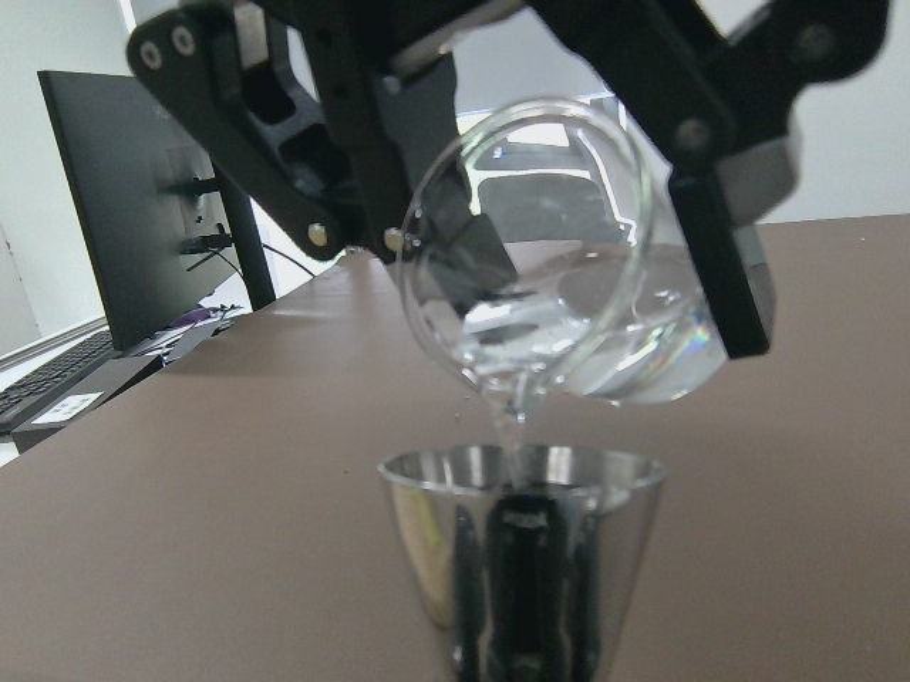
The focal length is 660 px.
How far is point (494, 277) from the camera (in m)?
0.147
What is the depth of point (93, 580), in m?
0.424
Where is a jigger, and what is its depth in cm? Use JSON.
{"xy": [526, 571], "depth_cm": 11.8}
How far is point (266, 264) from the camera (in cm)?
104.4
